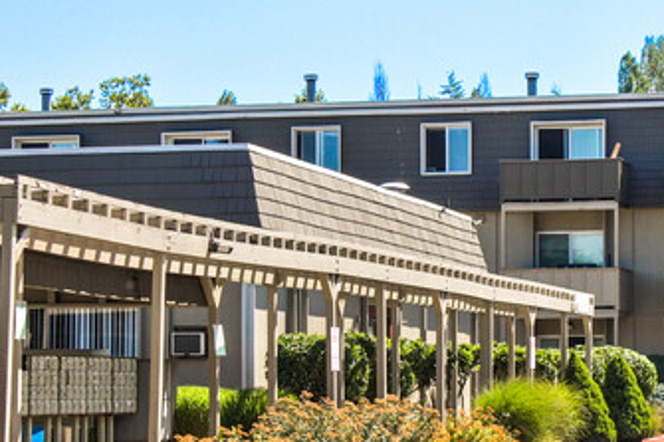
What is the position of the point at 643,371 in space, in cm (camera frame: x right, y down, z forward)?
(644, 311, 2956)

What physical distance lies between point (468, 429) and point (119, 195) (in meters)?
6.31

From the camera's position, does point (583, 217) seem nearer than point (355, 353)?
No

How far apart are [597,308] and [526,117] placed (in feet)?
18.5

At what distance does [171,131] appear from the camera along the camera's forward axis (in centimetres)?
3911

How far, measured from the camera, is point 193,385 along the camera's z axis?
2586 cm

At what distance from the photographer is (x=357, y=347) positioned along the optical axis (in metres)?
24.0

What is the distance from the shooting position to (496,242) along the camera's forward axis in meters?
40.1

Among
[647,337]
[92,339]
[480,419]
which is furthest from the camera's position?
[647,337]

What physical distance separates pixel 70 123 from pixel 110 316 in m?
15.1

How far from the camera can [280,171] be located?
71.9 ft

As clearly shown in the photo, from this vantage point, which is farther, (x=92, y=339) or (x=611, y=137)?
(x=611, y=137)

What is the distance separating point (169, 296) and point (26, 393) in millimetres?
3457

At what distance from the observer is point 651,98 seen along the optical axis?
39.5 m

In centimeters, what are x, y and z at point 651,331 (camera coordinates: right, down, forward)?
(881, 306, 3946)

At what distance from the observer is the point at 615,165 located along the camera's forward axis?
126 ft

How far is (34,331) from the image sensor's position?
77.5ft

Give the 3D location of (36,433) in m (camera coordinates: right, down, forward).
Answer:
(-3.14, 2.26, 15.60)

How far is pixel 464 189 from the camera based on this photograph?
131 feet

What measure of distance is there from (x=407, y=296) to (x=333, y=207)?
92.1 inches

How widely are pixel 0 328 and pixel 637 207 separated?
29.9 meters

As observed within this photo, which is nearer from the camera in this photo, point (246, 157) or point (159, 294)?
point (159, 294)

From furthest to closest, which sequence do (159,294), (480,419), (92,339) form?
(92,339) → (480,419) → (159,294)
